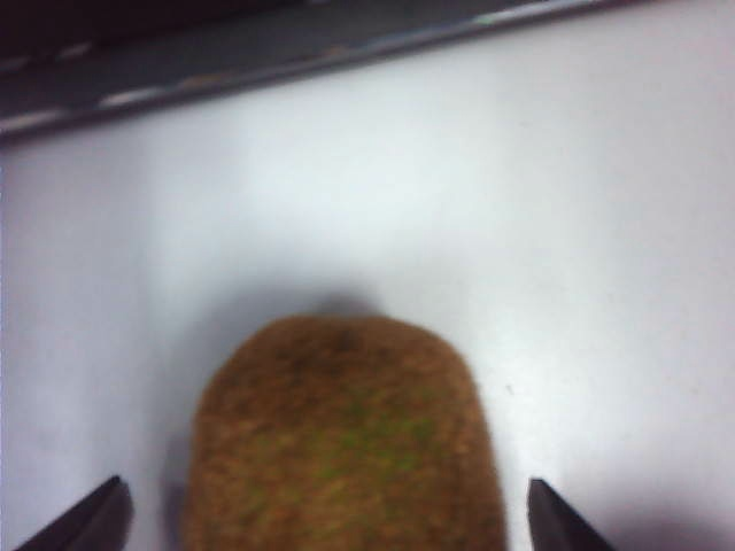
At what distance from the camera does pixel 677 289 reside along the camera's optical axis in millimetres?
123

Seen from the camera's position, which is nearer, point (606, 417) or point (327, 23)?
point (327, 23)

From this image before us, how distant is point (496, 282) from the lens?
0.118m

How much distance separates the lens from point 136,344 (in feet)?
0.362

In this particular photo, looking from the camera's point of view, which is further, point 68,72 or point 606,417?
point 606,417

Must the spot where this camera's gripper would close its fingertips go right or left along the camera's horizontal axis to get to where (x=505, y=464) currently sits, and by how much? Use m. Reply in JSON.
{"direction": "right", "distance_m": 0.038}

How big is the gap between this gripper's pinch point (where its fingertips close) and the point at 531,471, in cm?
5.0

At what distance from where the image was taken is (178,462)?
11.1 cm

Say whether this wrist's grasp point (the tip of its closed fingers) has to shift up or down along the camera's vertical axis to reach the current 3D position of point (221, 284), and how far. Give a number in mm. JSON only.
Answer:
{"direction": "up", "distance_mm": 36}

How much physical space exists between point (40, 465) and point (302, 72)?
99 millimetres

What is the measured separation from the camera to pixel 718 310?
0.124 metres

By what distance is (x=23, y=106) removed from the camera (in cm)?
9.2

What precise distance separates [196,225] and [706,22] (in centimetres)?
12.8

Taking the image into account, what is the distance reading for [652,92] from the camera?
0.401 feet

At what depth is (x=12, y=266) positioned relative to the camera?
0.354 feet

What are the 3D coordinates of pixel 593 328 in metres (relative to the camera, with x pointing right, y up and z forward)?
(0.050, -0.012, 0.120)

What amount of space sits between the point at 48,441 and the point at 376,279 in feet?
0.249

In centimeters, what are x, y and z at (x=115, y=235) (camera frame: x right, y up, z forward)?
(-5.5, 0.9, 11.0)

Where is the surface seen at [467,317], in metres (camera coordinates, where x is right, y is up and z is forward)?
(0.020, -0.009, 0.118)

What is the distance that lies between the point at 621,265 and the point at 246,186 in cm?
8.7

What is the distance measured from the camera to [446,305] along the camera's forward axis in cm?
11.7

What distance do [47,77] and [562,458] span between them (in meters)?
0.128

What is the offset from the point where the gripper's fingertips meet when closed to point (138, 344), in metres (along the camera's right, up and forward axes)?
(-0.041, 0.024, 0.015)

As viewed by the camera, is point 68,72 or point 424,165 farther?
point 424,165

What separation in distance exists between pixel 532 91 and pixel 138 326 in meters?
0.101
